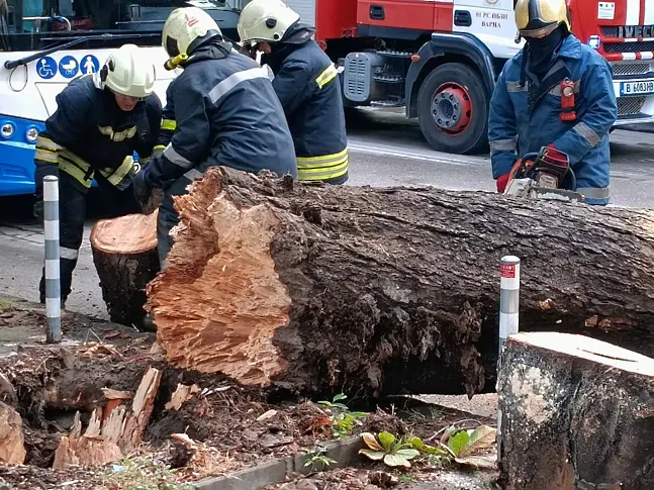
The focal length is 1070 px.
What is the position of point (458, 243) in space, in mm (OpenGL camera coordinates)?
(514, 4, -4172)

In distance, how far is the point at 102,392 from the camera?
14.5 feet

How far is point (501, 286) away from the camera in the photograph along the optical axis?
3773 mm

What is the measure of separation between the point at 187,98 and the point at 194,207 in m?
1.13

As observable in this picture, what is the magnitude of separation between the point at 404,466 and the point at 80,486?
1.10 m

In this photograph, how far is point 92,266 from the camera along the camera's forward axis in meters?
7.39

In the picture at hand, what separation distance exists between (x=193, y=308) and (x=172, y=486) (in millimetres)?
993

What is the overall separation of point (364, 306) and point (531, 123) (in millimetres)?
2086

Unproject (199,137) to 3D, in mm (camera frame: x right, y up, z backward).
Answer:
(-618, 520, -5176)

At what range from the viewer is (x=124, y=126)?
5.99 meters

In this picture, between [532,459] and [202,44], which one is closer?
[532,459]

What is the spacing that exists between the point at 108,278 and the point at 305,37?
1710 mm

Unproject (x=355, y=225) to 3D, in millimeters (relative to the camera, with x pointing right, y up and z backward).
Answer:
(110, 75, -4156)

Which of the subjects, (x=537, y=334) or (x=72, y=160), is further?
(x=72, y=160)

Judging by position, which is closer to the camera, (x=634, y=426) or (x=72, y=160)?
(x=634, y=426)

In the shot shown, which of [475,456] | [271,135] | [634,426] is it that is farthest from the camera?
[271,135]

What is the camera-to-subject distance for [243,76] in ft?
17.3

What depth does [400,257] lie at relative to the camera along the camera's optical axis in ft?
13.4

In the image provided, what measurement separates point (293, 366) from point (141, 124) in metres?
2.52

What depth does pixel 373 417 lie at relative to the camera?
3.95 metres

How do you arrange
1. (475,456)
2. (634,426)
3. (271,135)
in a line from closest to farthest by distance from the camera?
1. (634,426)
2. (475,456)
3. (271,135)

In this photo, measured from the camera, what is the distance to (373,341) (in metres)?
4.11

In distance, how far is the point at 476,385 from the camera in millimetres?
4207
